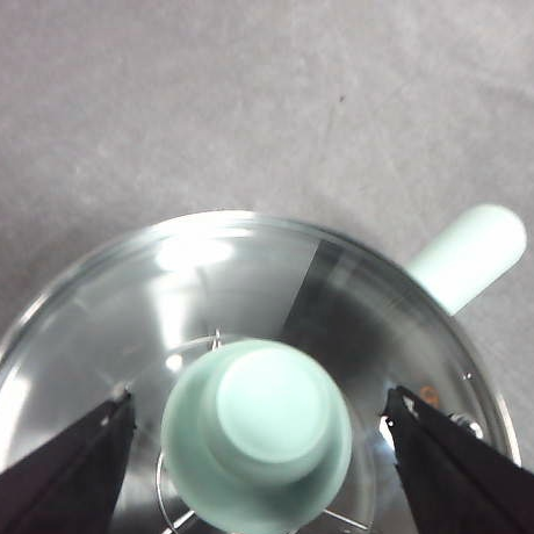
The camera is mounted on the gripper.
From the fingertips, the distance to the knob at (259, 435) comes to 0.8 cm.
